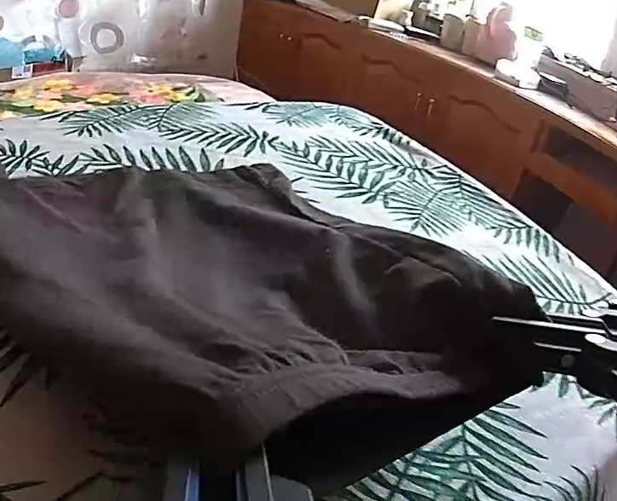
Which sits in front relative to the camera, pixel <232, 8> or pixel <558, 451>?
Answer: Pixel <558, 451>
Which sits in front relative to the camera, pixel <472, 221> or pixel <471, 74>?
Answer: Pixel <472, 221>
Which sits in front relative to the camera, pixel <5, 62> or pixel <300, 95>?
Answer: Pixel <5, 62>
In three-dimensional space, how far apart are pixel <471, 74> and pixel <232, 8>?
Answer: 1.17 m
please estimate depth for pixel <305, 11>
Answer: 1.90 m
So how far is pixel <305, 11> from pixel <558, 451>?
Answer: 1.97 m
